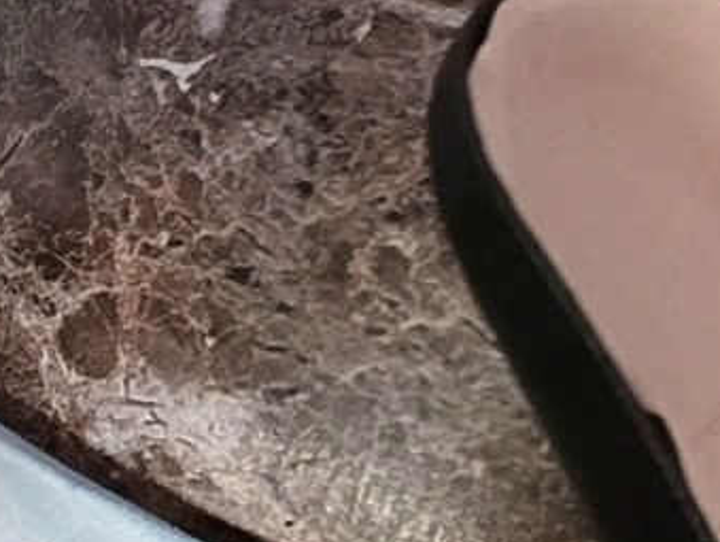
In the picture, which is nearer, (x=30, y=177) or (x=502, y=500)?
(x=502, y=500)

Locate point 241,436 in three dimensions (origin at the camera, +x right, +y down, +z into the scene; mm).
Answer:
(-19, 26, 114)

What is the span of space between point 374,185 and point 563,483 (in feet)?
0.166

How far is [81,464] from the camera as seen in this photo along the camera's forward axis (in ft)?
0.422

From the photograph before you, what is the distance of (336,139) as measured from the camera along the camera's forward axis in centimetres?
11.1

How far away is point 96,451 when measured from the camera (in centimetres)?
12.7

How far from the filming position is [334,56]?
0.372 feet

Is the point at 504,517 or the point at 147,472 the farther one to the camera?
the point at 147,472

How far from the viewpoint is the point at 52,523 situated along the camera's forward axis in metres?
0.130

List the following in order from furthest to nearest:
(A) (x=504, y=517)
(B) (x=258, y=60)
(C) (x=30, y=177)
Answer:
(C) (x=30, y=177) → (B) (x=258, y=60) → (A) (x=504, y=517)

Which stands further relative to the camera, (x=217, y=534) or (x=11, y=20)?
(x=11, y=20)

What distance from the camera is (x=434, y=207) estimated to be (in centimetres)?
10.4

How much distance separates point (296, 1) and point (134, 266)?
53mm

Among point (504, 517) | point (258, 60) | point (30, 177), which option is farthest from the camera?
point (30, 177)

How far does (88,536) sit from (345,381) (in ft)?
0.207

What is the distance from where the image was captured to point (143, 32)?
13.2 centimetres

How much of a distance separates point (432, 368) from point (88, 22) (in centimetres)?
10.1

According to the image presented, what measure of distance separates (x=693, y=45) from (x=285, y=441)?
81mm

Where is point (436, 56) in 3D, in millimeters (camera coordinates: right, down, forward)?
(11, -32, 106)

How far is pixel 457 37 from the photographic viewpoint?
0.340ft

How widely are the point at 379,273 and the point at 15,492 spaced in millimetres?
90

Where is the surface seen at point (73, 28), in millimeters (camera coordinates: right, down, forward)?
(-61, -51, 141)

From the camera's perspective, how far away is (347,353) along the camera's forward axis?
0.352 feet
